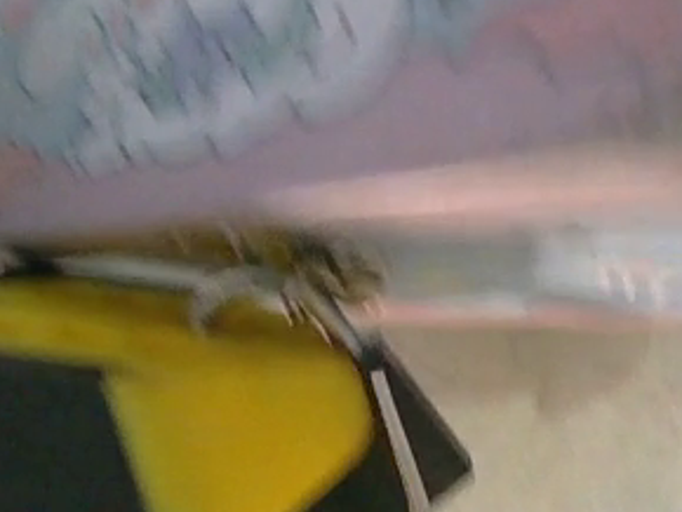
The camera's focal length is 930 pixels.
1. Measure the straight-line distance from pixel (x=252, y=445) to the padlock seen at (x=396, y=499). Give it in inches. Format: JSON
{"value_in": 1.1}
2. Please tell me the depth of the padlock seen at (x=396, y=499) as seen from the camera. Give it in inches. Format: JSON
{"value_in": 5.8}
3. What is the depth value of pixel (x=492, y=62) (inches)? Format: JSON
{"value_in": 3.5}
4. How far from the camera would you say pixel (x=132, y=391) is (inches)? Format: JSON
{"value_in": 4.9}
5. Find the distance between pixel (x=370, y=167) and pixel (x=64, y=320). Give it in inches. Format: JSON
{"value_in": 2.5}
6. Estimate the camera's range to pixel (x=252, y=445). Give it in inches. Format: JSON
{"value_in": 5.2}
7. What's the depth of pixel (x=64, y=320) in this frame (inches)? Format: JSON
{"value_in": 5.6}
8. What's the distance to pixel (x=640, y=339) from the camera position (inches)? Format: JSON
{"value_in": 6.7}
